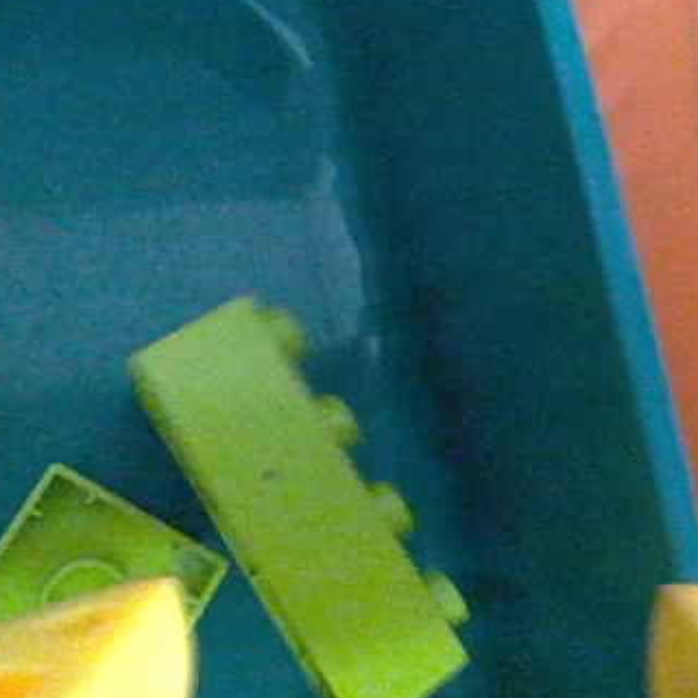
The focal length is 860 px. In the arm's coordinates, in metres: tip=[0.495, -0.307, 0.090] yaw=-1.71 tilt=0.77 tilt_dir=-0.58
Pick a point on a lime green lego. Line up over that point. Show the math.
Lime green lego: pixel (302, 513)
Where the gripper would land: (333, 597)
Error right in the image ≈ -0.006 m
Error up in the image ≈ 0.011 m
Image right, in the arm's axes = (cos(yaw), sin(yaw)) = (cos(-1.71), sin(-1.71)) = (-0.139, -0.990)
Image up, in the arm's axes = (-sin(yaw), cos(yaw)) = (0.990, -0.139)
Move = error right × image right + error up × image up = -0.006 × (-0.139, -0.990) + 0.011 × (0.990, -0.139) = (0.012, 0.004) m
Goal = tip + move = (0.495, -0.307) + (0.012, 0.004) = (0.507, -0.303) m
Distance to move = √(0.012² + 0.004²) = 0.013 m
Lined up before the move (within 0.02 m)? 0.013 < 0.02, so yes
